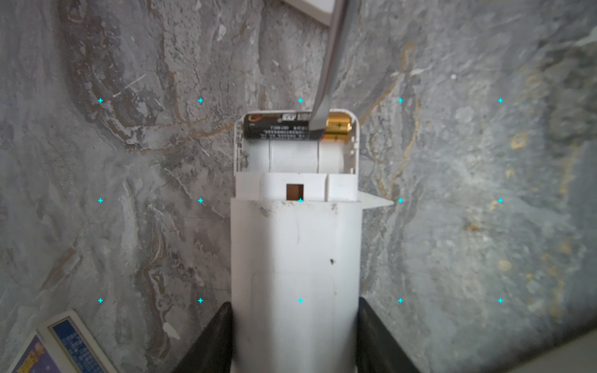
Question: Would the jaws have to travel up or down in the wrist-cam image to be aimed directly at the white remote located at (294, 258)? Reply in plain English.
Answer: Up from the camera's view.

